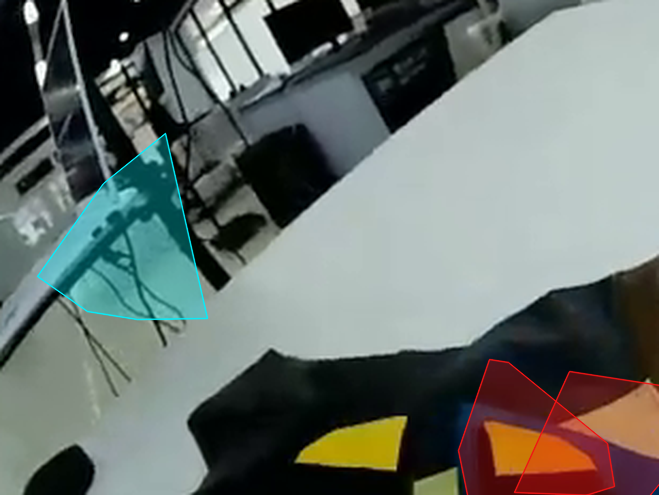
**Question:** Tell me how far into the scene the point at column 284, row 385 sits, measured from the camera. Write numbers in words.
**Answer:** Twenty-one centimetres

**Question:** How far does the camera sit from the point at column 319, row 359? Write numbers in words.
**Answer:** Twenty-eight centimetres

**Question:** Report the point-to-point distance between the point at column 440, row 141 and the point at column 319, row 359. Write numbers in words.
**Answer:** Twenty-nine centimetres

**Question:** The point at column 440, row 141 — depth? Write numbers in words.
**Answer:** Forty-seven centimetres

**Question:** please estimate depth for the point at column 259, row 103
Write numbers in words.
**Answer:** Two hundred fifty-four centimetres

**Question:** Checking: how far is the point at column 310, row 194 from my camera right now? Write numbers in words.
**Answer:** Two hundred forty-two centimetres

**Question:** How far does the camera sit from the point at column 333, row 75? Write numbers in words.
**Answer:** One hundred ninety-seven centimetres

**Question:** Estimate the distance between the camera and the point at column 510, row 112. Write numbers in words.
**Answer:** Forty-three centimetres

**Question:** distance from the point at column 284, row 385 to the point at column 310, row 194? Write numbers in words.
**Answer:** Two hundred twenty-four centimetres

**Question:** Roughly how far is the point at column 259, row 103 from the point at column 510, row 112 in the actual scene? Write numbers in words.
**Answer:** Two hundred thirty centimetres

